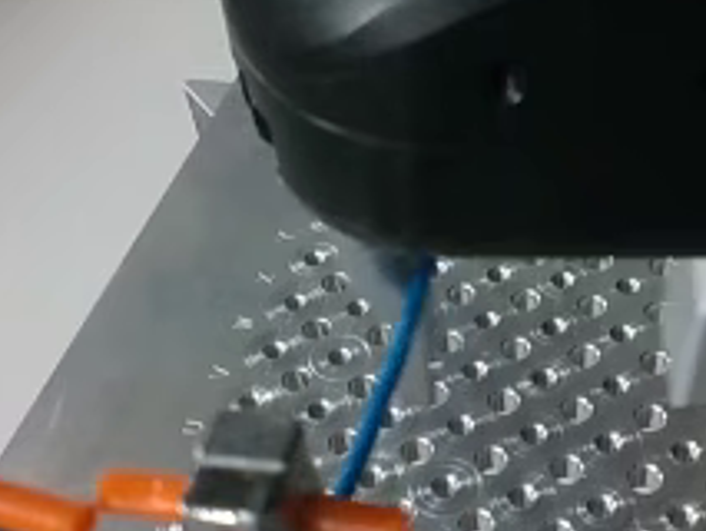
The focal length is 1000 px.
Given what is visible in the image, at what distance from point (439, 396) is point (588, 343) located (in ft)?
0.147

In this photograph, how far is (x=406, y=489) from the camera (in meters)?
0.248

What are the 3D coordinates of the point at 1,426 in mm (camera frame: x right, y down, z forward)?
(-417, 194, 1263)

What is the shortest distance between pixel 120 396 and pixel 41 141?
1418mm

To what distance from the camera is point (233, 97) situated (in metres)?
0.402

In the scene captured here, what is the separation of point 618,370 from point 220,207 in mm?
152

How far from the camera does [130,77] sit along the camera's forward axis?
67.70 inches

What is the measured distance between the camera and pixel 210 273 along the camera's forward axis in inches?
12.83

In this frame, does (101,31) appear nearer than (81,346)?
No

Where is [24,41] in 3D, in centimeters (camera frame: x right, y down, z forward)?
(-55.5, -38.0, 184.2)

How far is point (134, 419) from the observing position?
0.930 ft

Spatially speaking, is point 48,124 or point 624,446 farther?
point 48,124

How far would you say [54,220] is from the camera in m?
1.501

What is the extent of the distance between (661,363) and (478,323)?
0.054m

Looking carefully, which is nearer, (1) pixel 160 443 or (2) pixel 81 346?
(1) pixel 160 443

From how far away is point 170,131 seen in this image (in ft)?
5.265

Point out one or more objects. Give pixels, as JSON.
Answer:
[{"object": "blue cable", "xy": [386, 386]}]

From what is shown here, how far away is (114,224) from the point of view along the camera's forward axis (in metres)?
1.479
